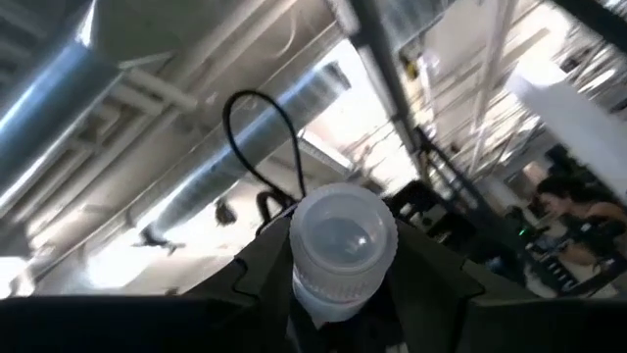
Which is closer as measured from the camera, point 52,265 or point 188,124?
point 188,124

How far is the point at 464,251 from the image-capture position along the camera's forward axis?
19.0 cm

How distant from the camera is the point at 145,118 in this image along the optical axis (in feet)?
7.295

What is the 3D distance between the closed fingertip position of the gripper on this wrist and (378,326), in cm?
8.3

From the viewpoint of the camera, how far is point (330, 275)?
8.6 cm

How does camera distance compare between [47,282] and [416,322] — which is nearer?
[416,322]

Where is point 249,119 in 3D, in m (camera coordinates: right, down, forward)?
(-0.477, -0.433, 2.291)

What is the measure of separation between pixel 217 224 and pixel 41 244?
1.416 m

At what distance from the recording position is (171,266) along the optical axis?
133.97 inches

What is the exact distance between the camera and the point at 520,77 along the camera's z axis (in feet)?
13.445

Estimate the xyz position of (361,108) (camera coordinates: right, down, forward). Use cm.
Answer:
(45.5, -70.8, 317.8)

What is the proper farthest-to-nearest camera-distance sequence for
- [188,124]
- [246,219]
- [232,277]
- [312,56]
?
[246,219], [188,124], [312,56], [232,277]

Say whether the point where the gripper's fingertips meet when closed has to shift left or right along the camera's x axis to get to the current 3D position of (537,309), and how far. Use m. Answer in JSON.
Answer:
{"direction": "right", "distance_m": 0.021}

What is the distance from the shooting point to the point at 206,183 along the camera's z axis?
250.1cm

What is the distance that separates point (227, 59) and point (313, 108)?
27.30 inches

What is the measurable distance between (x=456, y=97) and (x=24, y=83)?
3.854m

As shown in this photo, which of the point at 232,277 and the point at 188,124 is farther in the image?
the point at 188,124

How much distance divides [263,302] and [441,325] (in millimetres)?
39

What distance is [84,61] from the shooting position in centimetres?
134.5

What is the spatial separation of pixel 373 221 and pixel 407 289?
0.79 inches

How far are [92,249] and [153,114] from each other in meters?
1.304

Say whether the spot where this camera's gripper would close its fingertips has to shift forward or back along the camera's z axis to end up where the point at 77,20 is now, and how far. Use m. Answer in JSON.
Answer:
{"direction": "forward", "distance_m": 1.203}

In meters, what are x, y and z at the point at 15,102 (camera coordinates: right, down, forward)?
(-1.341, -0.342, 1.403)

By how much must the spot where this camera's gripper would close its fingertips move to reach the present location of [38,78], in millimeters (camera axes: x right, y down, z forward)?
(-1219, -456, 1262)

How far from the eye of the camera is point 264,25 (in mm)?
2059

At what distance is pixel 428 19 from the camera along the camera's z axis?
2195 mm

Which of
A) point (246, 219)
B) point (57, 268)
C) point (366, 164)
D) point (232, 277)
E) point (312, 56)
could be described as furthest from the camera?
point (366, 164)
